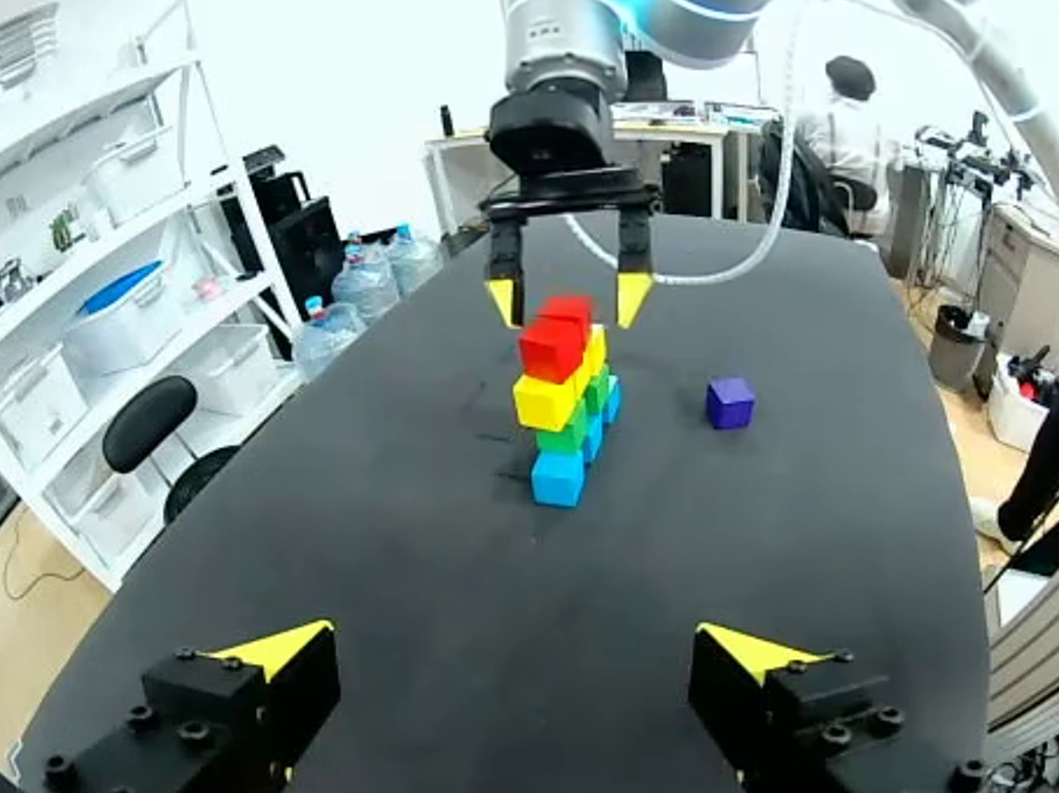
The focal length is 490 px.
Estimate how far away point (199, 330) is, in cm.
130.5
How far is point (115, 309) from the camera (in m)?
1.02
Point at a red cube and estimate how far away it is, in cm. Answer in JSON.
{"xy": [549, 346], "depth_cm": 30.1}
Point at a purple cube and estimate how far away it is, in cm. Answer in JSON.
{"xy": [731, 395], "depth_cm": 37.2}
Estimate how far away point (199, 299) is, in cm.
147.6
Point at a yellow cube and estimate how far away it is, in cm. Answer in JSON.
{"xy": [544, 404], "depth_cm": 31.5}
